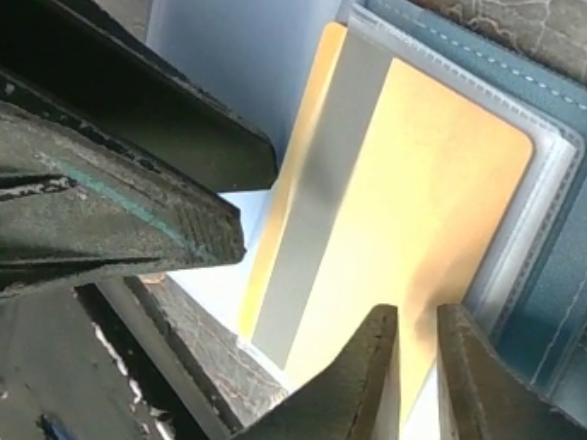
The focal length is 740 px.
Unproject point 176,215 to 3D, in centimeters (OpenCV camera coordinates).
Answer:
(-2.3, -0.1, 15.5)

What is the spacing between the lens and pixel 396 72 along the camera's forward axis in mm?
151

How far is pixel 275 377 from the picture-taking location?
20.8 cm

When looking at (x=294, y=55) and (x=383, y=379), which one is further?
(x=294, y=55)

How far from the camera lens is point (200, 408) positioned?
0.815 feet

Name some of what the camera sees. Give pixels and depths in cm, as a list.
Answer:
- card [405,181]: 15.2 cm

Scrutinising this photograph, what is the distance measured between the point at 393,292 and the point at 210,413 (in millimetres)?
110

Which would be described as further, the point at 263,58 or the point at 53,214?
the point at 263,58

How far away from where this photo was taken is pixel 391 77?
0.499 feet

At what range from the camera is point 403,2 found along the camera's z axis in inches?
6.03

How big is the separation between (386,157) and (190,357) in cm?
11.8

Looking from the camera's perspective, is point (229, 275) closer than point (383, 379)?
No

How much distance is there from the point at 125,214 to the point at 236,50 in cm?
5.8

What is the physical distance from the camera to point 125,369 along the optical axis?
27.4 centimetres

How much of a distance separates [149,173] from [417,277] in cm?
5.7

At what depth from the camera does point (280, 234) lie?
0.184 m

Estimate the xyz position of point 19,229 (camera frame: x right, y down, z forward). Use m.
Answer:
(-0.055, 0.002, 0.164)

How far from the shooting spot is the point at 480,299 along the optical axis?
0.460 ft
